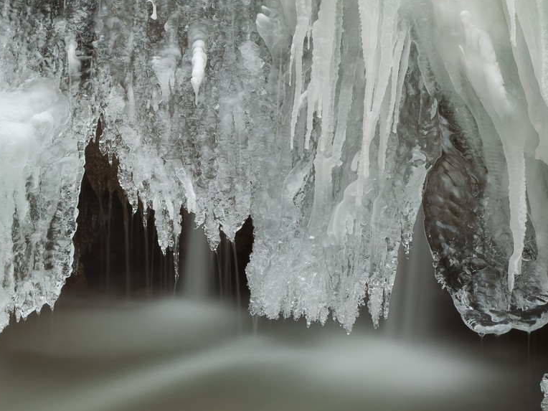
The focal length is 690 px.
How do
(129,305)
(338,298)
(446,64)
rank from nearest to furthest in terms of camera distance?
(446,64) → (338,298) → (129,305)

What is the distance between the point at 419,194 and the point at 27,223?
1.94 meters

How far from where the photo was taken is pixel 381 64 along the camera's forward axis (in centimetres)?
272

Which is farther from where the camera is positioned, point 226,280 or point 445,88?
point 226,280

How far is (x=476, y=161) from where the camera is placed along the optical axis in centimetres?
307

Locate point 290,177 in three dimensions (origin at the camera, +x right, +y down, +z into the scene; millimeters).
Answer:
(81, -142, 3515)

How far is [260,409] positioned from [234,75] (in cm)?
165

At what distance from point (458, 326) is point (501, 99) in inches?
76.0

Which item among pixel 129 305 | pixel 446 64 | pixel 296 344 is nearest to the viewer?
pixel 446 64

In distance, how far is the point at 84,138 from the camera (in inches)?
143

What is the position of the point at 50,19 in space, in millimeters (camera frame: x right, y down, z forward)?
(-1192, -991, 3676)

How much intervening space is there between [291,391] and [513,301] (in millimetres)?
1103

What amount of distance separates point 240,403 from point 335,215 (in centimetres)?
96

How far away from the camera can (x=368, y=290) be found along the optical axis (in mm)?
3379

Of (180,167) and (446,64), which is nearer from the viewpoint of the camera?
(446,64)

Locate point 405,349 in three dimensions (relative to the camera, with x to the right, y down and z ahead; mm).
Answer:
(751, 823, 3970)

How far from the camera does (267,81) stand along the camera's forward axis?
3538 mm

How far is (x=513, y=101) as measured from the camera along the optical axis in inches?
102

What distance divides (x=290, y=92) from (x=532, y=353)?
1.99 metres

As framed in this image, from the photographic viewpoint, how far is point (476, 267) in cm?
318

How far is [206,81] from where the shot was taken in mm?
3563

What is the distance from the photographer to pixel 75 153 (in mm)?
3567

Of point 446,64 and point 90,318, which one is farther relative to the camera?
point 90,318
